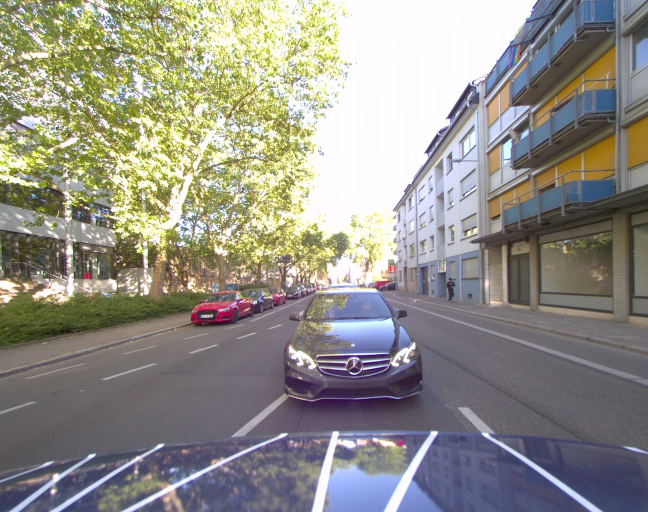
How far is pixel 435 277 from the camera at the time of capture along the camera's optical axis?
27.0m

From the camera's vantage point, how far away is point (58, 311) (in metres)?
10.7

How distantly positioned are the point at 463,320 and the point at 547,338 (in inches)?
176

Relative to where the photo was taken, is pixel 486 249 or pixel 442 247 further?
pixel 442 247

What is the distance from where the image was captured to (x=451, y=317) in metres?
13.4

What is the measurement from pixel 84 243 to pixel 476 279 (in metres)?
31.1

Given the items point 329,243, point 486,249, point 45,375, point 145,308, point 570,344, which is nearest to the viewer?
point 45,375

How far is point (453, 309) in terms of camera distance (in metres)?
16.2

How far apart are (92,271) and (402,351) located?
31.4 m

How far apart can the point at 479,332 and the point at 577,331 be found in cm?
271

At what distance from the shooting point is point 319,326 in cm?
559

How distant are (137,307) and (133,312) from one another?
0.73 meters

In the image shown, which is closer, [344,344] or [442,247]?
[344,344]

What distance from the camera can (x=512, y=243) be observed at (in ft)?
47.6

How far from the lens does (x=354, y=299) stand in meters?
5.42

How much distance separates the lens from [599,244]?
40.4ft

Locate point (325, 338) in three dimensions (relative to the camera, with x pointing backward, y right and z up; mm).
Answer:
(-4070, 36, -1184)

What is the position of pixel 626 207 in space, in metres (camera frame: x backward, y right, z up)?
(-8.18, 8.71, 1.37)

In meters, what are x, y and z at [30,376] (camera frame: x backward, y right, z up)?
(-6.26, -6.23, -2.58)

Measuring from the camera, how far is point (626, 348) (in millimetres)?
6277

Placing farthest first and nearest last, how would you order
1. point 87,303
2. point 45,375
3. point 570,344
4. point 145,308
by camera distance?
point 145,308 → point 87,303 → point 570,344 → point 45,375

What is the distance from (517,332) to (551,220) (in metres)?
4.13

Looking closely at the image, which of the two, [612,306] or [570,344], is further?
[612,306]
